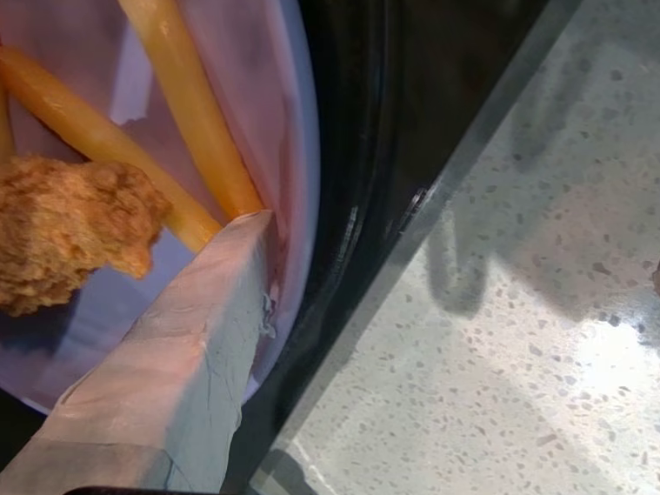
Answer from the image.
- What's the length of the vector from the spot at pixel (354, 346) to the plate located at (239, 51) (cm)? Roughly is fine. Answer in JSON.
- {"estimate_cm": 13}
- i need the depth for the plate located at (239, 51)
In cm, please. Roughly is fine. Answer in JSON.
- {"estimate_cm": 13}
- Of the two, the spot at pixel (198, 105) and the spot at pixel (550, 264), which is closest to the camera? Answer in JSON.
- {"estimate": "spot at pixel (198, 105)"}
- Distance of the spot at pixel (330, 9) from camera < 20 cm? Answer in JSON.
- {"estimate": true}
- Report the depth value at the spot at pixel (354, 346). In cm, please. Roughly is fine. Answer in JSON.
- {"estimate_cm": 23}
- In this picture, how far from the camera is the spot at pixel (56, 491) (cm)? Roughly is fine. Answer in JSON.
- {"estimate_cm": 7}
